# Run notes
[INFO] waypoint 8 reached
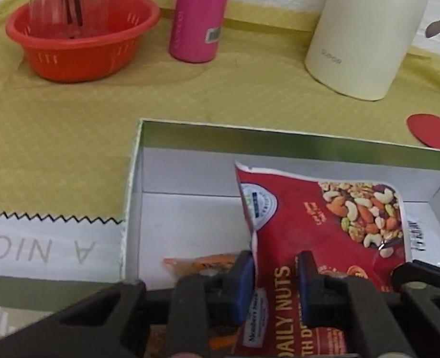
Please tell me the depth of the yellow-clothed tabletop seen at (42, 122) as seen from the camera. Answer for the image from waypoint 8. approximately 30.7 cm
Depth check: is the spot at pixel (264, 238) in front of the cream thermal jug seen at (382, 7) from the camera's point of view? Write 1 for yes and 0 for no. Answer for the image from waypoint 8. 1
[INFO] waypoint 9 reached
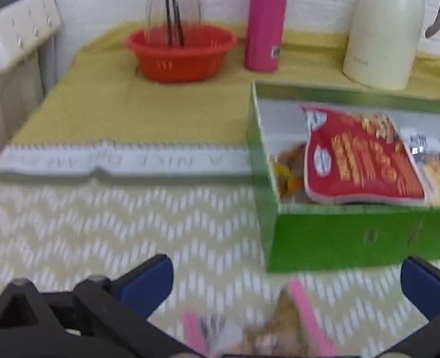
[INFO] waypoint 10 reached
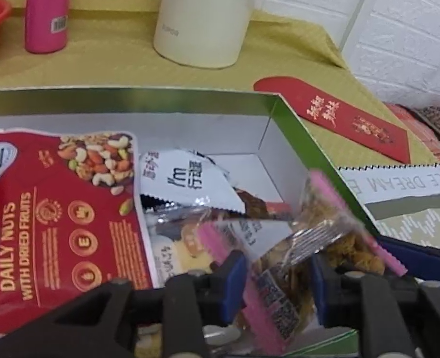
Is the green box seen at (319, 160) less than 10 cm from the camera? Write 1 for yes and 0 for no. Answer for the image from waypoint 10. 0
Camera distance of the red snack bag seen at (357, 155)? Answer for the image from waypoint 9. approximately 29.4 cm
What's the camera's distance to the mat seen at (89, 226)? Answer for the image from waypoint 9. approximately 29.6 cm
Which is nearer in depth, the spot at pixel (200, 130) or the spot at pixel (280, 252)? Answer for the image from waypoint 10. the spot at pixel (280, 252)
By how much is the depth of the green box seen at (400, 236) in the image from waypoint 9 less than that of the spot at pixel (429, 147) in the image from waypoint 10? 38.8 cm
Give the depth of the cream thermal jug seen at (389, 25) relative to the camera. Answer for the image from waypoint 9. approximately 51.9 cm
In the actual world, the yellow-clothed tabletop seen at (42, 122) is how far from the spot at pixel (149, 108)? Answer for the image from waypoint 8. approximately 10.9 cm
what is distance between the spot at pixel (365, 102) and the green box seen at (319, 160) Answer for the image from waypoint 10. approximately 32.3 cm
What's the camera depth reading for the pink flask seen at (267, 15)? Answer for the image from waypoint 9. approximately 54.4 cm
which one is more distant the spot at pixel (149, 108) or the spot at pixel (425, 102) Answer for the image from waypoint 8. the spot at pixel (425, 102)
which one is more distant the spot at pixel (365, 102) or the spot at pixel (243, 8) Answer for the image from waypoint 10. the spot at pixel (365, 102)
